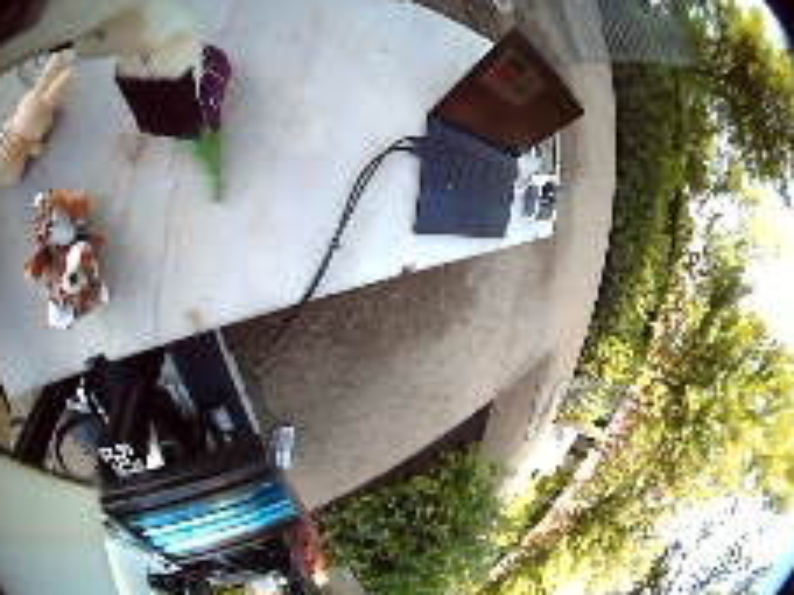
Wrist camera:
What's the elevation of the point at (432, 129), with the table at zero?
0.6 in
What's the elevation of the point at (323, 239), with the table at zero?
0.0 in
